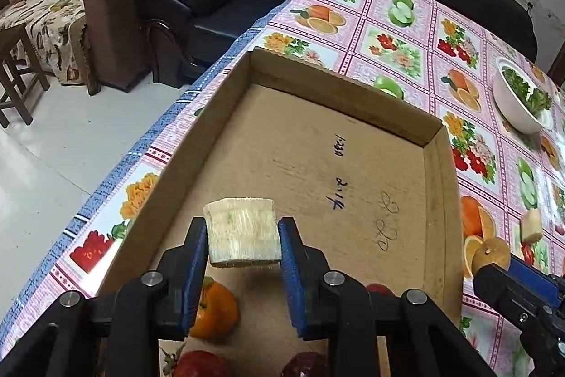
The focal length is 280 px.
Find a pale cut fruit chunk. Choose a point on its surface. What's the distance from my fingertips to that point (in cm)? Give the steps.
Where the fingertips would meet: pixel (242, 226), depth ≈ 13.1 cm
Pale cut fruit chunk: pixel (242, 225), depth ≈ 10.6 cm
Forward = object depth - fingertip depth = 10.6 - 13.1 = -2.5 cm
Right of the fingertips ≈ 0.0 cm
Down from the fingertips ≈ -0.7 cm
Straight-line distance = sqrt(forward^2 + right^2 + down^2) = sqrt((-2.5)^2 + 0.0^2 + (-0.7)^2) = 2.6 cm
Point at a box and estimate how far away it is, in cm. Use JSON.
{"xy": [347, 159], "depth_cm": 22.2}
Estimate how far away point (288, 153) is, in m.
0.221
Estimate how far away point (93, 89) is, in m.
1.347
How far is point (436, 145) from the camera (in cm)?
22.1
